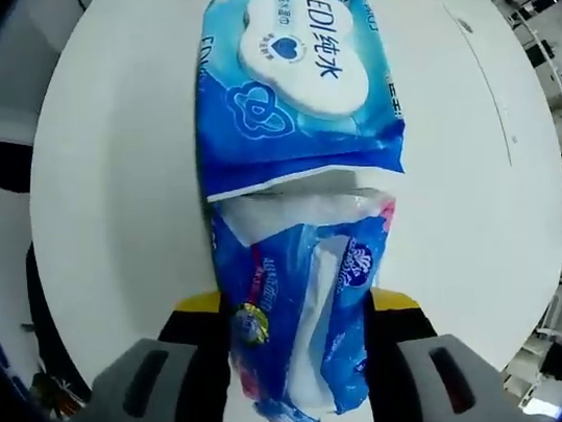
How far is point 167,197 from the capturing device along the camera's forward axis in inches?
5.02

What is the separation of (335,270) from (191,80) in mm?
151

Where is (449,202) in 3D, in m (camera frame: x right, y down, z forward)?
(0.144, -0.005, 0.148)

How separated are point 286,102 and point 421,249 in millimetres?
145

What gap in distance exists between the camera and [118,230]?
12.4 cm

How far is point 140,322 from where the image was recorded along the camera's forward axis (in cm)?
12.5

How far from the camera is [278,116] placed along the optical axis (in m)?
0.094

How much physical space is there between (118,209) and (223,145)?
0.102m

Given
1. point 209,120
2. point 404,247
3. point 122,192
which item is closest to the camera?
point 209,120

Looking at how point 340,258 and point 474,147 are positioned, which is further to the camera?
point 474,147

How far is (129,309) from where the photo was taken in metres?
0.124

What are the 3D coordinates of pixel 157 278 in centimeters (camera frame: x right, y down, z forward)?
(-8.3, 4.7, 12.7)

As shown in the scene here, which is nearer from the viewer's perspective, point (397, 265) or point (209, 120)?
point (209, 120)

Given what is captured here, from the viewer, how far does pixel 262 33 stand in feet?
0.296

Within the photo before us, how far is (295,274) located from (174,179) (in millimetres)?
96

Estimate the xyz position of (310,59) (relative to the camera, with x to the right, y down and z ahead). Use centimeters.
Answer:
(1.4, -7.8, 9.4)

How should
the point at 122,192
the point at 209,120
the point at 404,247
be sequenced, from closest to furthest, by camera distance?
the point at 209,120 → the point at 122,192 → the point at 404,247

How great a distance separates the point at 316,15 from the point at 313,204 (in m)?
0.119

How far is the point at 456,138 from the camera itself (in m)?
0.150

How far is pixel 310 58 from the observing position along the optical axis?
0.308 ft

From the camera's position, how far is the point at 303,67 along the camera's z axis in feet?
0.306

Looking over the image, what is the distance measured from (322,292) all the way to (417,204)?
4.40 inches

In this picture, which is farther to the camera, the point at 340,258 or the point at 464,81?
the point at 464,81
